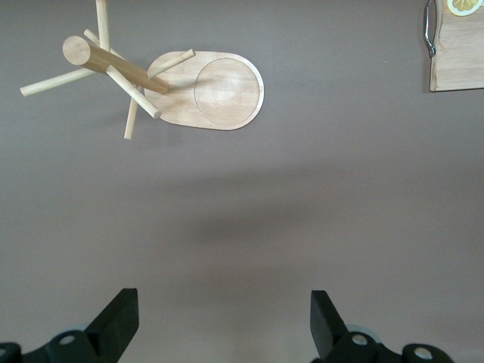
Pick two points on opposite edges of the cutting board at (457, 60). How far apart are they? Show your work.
True span ≈ 12.2 cm
Edge pixels: (457, 16), (457, 89)
Span in pixels = 89 - 16 = 73 px
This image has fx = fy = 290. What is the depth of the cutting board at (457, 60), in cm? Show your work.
Depth = focal length · true span / span in pixels = 290 · 12.2 / 73 = 48.5 cm
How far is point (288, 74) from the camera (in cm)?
53.9
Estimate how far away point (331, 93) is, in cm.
54.6
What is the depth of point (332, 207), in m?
0.593
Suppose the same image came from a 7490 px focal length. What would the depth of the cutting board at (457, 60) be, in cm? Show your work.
Depth = focal length · true span / span in pixels = 7490 · 12.2 / 73 = 1251.8 cm
